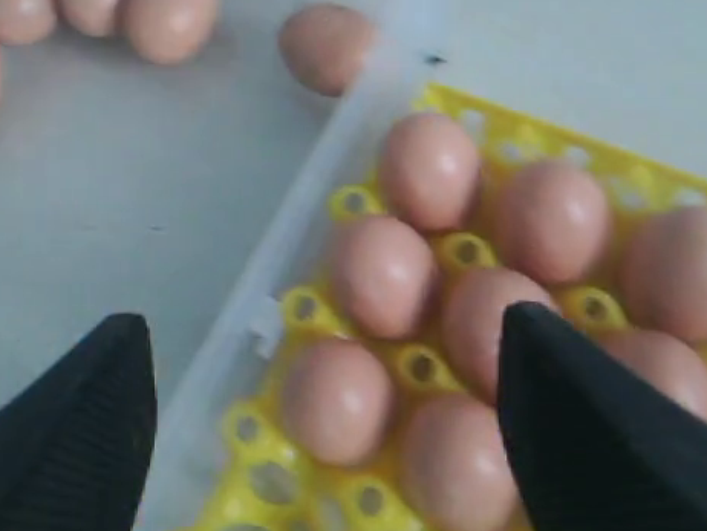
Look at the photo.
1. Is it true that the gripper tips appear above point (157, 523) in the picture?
Yes.
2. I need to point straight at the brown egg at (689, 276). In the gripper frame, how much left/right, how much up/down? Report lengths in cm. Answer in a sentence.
It's 12.4 cm to the right and 5.3 cm down in the gripper's frame.
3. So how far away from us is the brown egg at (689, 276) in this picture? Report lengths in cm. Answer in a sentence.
I'd say 25.3 cm.
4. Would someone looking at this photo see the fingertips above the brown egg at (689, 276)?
No.
